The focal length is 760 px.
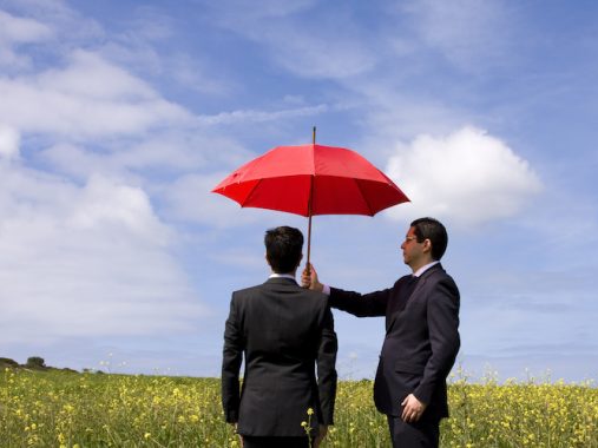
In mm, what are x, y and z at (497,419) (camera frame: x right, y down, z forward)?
(2619, 2583, 9839)

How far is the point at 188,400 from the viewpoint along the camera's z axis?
11570 millimetres

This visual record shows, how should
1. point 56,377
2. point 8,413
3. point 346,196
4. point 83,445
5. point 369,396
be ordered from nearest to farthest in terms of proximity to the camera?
1. point 346,196
2. point 83,445
3. point 8,413
4. point 369,396
5. point 56,377

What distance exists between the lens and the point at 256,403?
5.24m

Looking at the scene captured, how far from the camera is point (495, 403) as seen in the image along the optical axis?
1128 cm

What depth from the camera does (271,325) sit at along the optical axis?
523 centimetres

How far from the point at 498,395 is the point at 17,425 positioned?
7.23m

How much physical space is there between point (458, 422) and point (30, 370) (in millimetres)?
23132

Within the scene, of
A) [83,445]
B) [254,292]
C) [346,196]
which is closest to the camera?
[254,292]

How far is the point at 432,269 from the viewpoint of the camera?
5483 millimetres

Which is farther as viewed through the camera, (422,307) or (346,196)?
(346,196)

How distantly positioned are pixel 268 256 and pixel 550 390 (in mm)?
9568

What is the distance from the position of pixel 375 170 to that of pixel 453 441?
3.34 meters

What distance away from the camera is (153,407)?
35.8 ft

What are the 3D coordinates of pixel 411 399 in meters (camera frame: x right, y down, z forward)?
(0.78, 1.21, 5.19)

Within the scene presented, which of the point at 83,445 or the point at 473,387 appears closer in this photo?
the point at 83,445

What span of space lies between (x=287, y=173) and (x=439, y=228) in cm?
157

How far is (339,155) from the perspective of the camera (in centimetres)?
692

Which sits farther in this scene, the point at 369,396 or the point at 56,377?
the point at 56,377

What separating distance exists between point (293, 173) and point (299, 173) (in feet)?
0.17

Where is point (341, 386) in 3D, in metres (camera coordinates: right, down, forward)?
(1.06, 4.03, 18.75)

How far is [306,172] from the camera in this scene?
6.56 metres

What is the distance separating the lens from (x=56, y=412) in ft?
37.1
